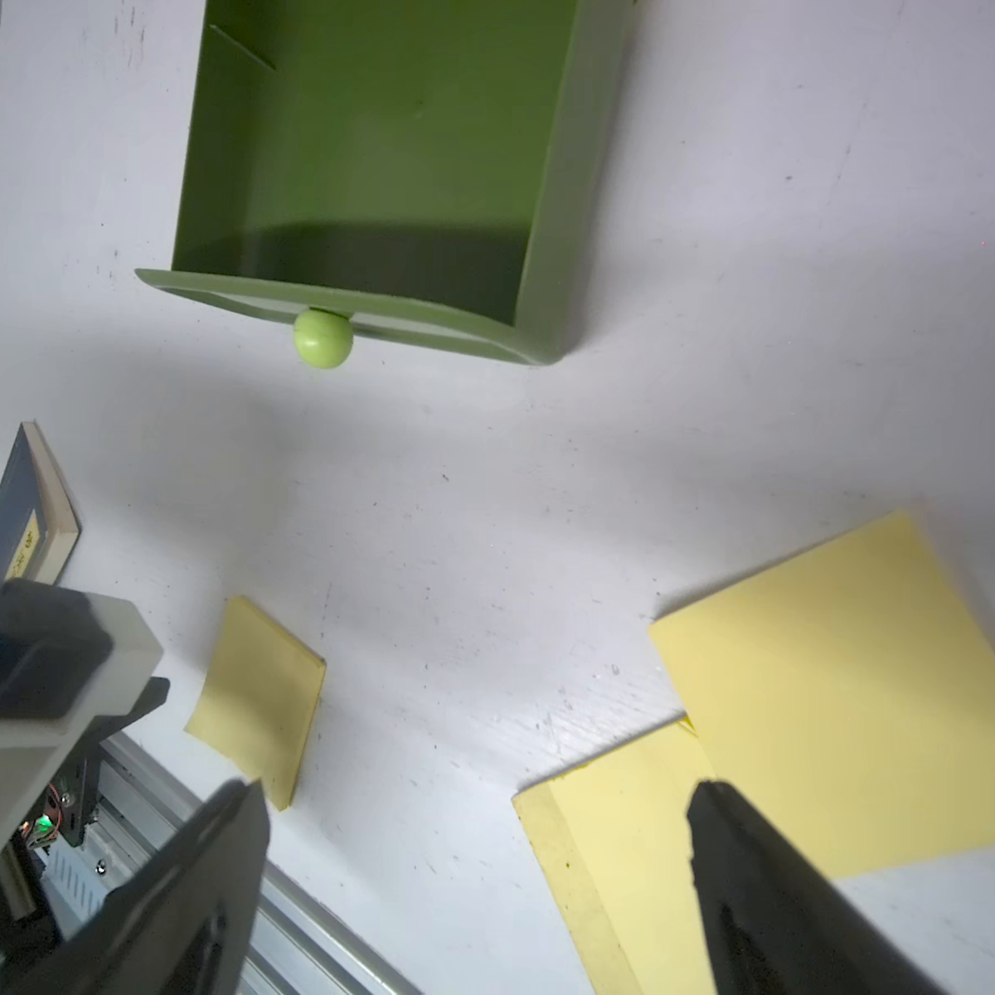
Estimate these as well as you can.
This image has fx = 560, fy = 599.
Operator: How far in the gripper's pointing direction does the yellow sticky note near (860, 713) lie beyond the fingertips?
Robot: 51 mm
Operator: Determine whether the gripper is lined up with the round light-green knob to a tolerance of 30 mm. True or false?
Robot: false
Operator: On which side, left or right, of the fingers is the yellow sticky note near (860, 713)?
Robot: right
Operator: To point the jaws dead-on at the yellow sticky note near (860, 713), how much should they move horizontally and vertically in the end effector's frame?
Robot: 109 mm to the right, 32 mm down
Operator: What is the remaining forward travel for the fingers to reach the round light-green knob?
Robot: 156 mm
